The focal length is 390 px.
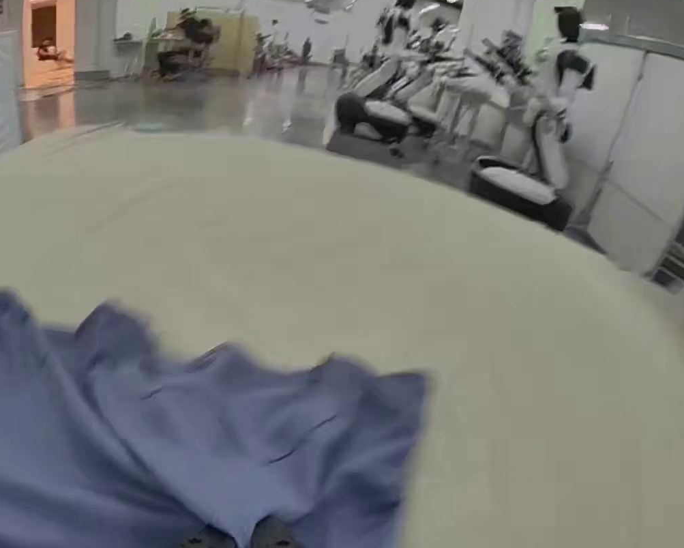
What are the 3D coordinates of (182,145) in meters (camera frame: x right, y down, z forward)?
(-0.285, -0.256, 0.674)

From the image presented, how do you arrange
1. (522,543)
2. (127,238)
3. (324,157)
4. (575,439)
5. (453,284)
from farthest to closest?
(324,157) → (453,284) → (127,238) → (575,439) → (522,543)

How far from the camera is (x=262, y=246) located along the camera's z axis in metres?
0.388

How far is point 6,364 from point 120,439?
0.305 ft

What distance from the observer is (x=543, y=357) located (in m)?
0.361

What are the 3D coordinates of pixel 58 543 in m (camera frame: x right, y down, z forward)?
(-0.105, 0.101, 0.094)

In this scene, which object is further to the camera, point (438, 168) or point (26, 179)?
point (438, 168)

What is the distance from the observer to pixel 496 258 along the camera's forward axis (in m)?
0.549

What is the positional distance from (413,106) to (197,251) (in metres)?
4.877

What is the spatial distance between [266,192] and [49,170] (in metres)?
0.354

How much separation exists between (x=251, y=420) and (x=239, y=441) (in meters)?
0.014

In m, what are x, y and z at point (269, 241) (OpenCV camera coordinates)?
(-0.074, -0.034, 0.400)

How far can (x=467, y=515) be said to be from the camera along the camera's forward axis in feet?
0.629

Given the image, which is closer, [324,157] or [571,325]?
[571,325]

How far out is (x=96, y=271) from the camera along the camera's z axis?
0.948 ft

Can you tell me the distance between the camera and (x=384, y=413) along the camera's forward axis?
21.8 centimetres

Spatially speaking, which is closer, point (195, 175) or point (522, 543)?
point (522, 543)

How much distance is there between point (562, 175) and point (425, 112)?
8.560 feet

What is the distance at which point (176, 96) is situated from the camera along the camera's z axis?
4359mm

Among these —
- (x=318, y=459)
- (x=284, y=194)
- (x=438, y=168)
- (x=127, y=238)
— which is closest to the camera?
(x=318, y=459)

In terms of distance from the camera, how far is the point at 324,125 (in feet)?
12.924

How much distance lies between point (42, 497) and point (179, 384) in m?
0.086

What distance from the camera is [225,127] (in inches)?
123.54
